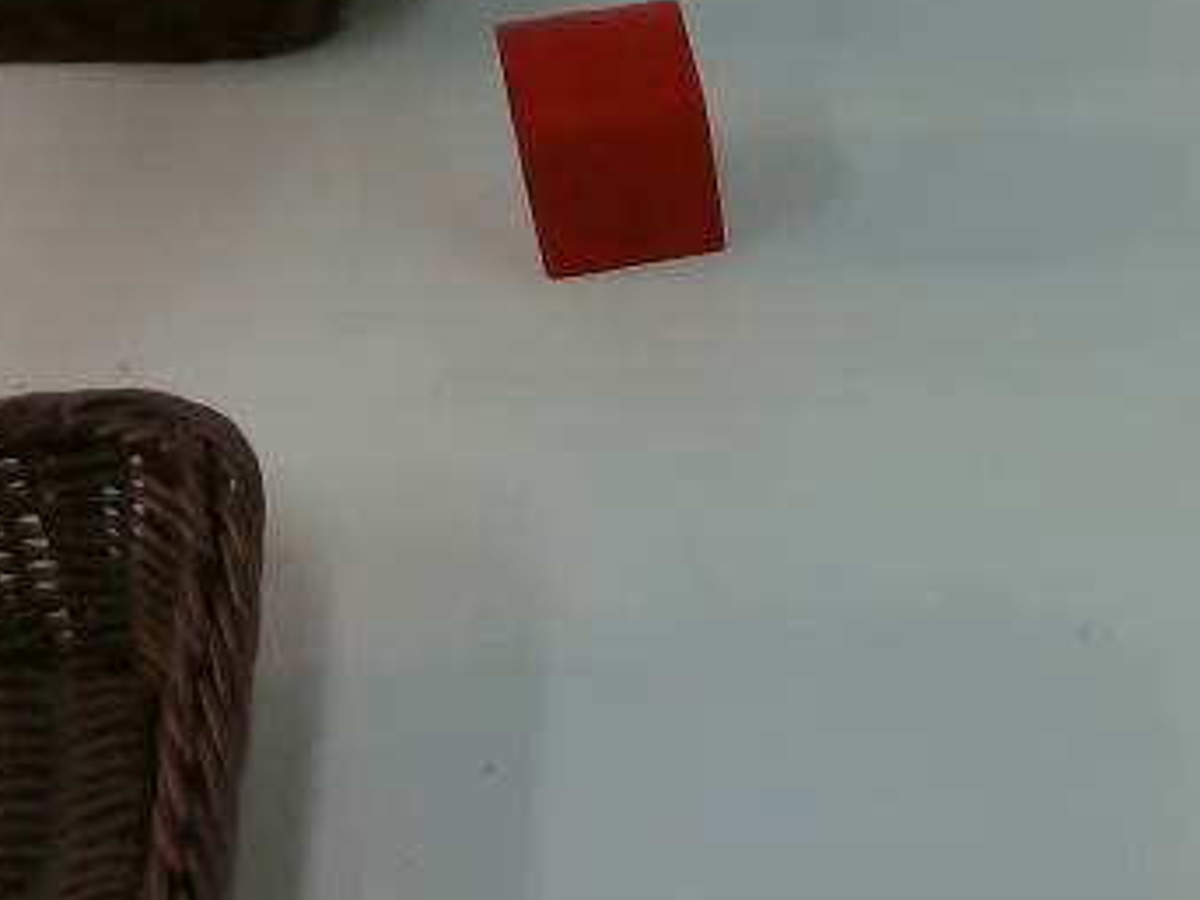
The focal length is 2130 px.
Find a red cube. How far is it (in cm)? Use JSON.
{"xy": [610, 138], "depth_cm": 53.3}
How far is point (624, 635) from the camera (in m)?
0.49
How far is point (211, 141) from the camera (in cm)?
61.0
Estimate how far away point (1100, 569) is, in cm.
49.5
